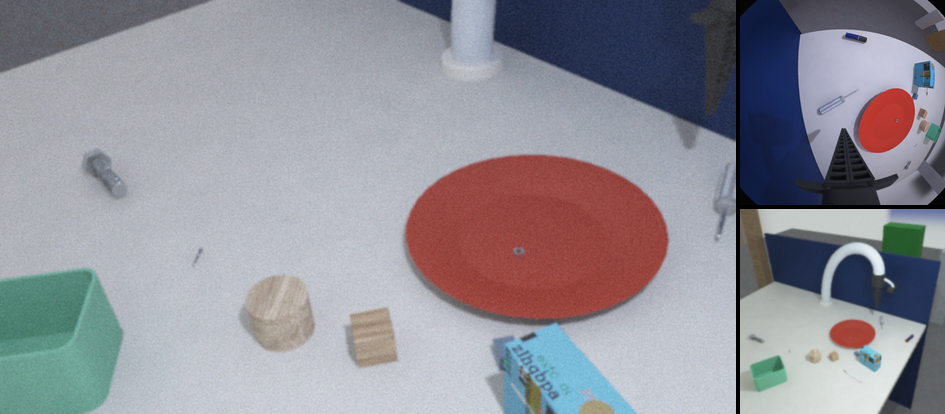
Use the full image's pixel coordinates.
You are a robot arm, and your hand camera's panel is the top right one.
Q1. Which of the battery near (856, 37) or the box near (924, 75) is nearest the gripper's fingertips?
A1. The battery

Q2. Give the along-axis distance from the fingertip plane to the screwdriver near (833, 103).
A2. About 0.081 meters

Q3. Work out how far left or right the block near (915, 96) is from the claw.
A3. Right: 0.293 meters

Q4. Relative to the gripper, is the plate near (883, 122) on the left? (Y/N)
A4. N

